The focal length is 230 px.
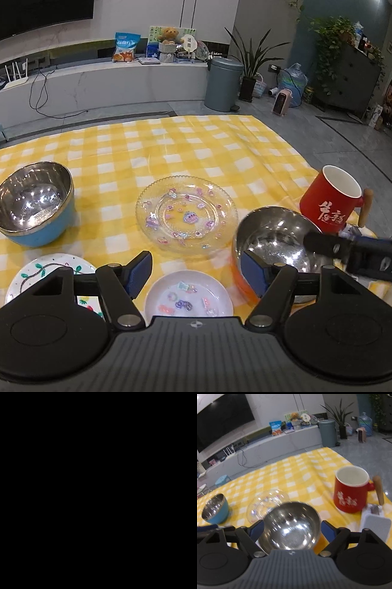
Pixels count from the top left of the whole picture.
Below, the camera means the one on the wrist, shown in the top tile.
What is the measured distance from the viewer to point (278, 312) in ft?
0.204

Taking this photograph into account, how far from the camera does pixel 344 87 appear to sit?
6.927 feet

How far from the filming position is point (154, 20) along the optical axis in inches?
52.49

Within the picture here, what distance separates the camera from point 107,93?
55.58 inches

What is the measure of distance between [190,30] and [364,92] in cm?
258.5

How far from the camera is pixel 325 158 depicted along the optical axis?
1.419 metres

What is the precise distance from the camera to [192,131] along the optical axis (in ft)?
1.691

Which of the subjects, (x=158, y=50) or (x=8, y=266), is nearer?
(x=8, y=266)

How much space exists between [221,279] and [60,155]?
1.243ft

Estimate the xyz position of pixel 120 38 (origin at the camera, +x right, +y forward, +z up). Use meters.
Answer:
(-0.569, 1.329, 1.196)

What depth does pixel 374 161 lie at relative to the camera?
64.72 inches

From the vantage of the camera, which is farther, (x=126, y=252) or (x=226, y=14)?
(x=226, y=14)

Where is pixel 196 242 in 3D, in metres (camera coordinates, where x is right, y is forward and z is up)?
(0.001, 0.295, -0.062)

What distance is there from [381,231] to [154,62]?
75.48 inches

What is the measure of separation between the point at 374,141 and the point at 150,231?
3.023 metres

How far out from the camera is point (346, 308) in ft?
0.180

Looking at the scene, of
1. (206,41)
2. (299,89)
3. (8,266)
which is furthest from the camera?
(299,89)

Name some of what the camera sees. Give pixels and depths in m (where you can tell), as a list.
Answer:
- orange steel-lined bowl (269,241): 0.260 m
- red mug (330,198): 0.299 m
- blue steel-lined bowl (32,208): 0.251 m
- clear glass sticker plate (187,214)
- yellow checked cloth (194,144): 0.472 m
- leaf-painted white plate (46,271)
